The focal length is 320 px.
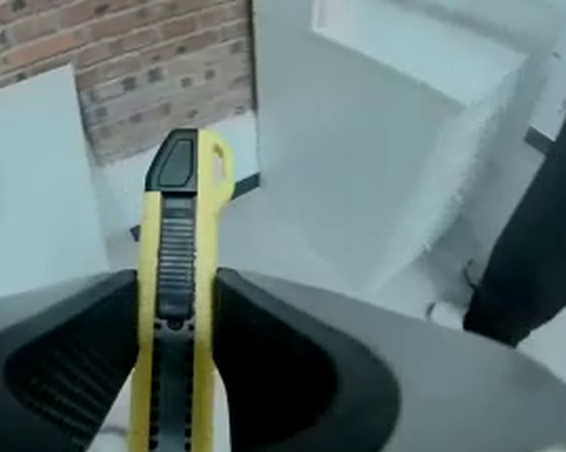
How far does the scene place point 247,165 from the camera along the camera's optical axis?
1213mm

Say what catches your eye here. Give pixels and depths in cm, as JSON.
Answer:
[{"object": "utility knife", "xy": [175, 322], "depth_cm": 11.3}]

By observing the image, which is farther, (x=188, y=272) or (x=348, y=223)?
(x=348, y=223)

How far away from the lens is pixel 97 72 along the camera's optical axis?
65.3 centimetres

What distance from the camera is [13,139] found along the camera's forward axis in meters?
0.41

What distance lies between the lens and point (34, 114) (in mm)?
459

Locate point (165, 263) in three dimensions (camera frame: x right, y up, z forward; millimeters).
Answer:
(-40, -15, 109)

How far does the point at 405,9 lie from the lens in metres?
0.69

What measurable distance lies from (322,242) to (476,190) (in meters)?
0.75

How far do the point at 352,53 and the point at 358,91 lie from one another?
0.262 feet

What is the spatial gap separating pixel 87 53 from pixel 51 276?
24.22 inches

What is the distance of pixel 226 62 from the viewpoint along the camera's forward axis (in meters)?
0.88

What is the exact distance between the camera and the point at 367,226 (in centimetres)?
85.9

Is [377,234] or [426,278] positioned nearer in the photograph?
[377,234]

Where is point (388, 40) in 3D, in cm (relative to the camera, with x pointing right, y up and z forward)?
(23.3, 35.2, 58.2)

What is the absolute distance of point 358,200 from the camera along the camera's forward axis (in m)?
0.84

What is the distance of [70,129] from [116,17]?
1.229 feet

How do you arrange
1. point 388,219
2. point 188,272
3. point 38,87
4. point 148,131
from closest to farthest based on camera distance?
point 188,272 < point 38,87 < point 388,219 < point 148,131
